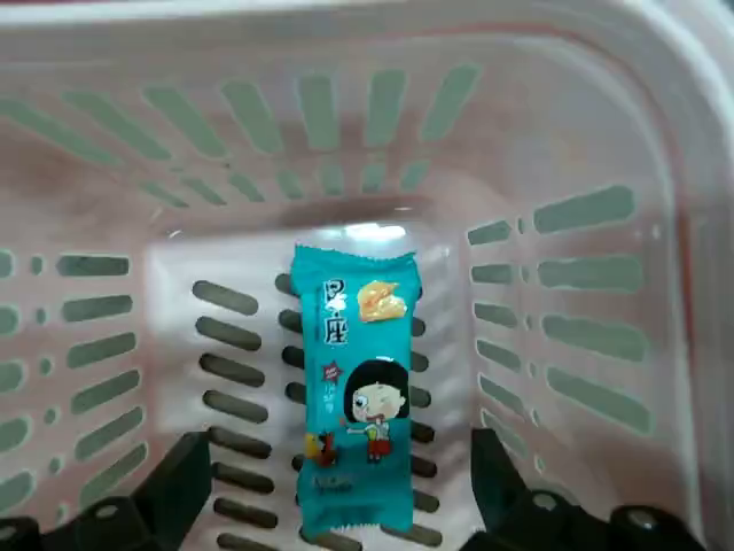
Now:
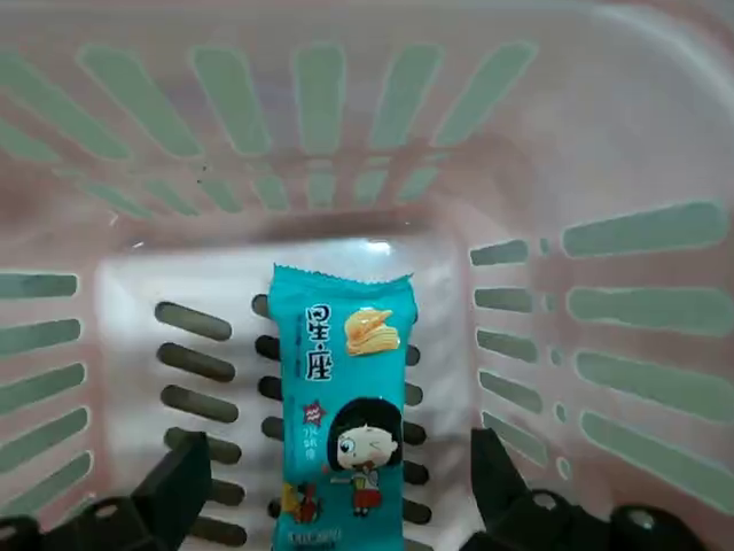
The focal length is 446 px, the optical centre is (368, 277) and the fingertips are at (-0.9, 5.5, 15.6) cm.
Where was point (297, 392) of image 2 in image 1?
[317, 354]
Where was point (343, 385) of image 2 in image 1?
[357, 348]
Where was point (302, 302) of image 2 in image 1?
[320, 277]
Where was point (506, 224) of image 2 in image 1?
[491, 206]
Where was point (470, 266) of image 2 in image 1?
[467, 246]
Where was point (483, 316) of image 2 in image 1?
[477, 290]
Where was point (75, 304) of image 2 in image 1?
[127, 282]
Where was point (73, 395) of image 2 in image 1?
[128, 359]
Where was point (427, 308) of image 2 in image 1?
[430, 283]
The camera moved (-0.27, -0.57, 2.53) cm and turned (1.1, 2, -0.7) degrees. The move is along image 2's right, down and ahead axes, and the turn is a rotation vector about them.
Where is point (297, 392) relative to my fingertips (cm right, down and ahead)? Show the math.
In image 1: (317, 354)
Lens distortion: small
Corrected for the turn = (317, 354) rotated by (-1.1, -2, 0.7) degrees = (300, 362)
Shift in y = 362 − 392 = -30 px
Pixels from centre = 362 − 277 = 85 px
Depth = (focal length × move down − pixels from centre × move ahead) ÷ shift = (446 × (-0.57) − 85 × 2.53) ÷ (-30) = (-254.22 − 215.05) ÷ (-30) = -469.27 ÷ (-30) = 15.6 cm
Right of the camera = (x − centre x) × depth ÷ focal length = (297 − 368) × 15.6 ÷ 446 = -2.5 cm
Down from the camera = (y − centre y) × depth ÷ focal length = (392 − 277) × 15.6 ÷ 446 = 4.0 cm
From the fingertips = (right, down, depth) − fingertips = (-2.5, 4.0, 15.6) − (-0.9, 5.5, 15.6) = (-1.6, -1.5, 0.0) cm
Between the fingers? maybe
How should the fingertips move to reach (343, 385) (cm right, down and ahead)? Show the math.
In image 1: (357, 348)
Lens distortion: small
Corrected for the turn = (357, 348) rotated by (-1.1, -2, 0.7) degrees = (340, 357)
Shift in y = 357 − 385 = -28 px
Pixels from centre = 357 − 277 = 80 px
Depth = (focal length × move down − pixels from centre × move ahead) ÷ shift = (446 × (-0.57) − 80 × 2.53) ÷ (-28) = (-254.22 − 202.4) ÷ (-28) = -456.62 ÷ (-28) = 16.3 cm
Right of the camera = (x − centre x) × depth ÷ focal length = (343 − 368) × 16.3 ÷ 446 = -0.9 cm
Down from the camera = (y − centre y) × depth ÷ focal length = (385 − 277) × 16.3 ÷ 446 = 3.9 cm
From the fingertips = (right, down, depth) − fingertips = (-0.9, 3.9, 16.3) − (-0.9, 5.5, 15.6) = (0.0, -1.6, 0.7) cm
Between the fingers? maybe
